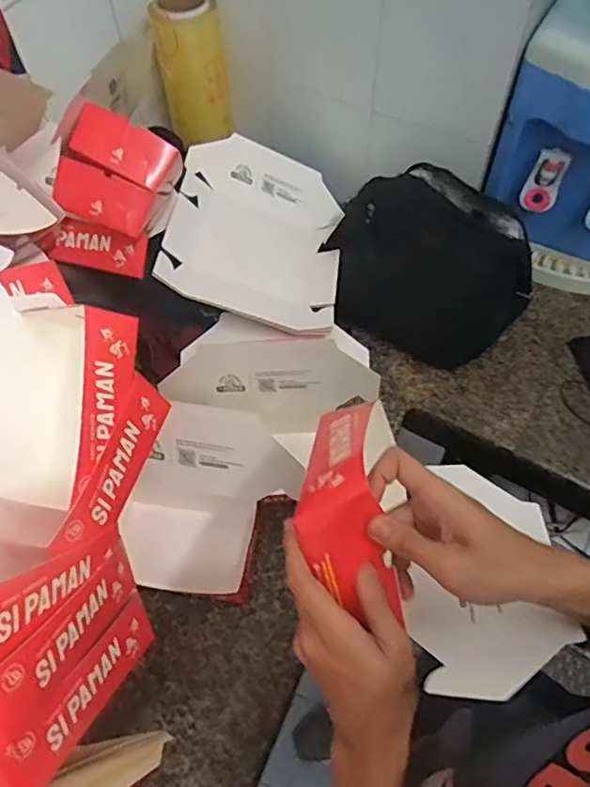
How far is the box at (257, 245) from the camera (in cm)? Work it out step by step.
Edges: (170, 214), (339, 264)
Physical size ≈ 28.7 cm
Apparent size = √((339 − 170)² + (264 − 214)²) = 176 px
Focal length ≈ 580 px
Distance from the camera = focal length × physical size / apparent size = 580 × 28.7 / 176 = 94.6 cm
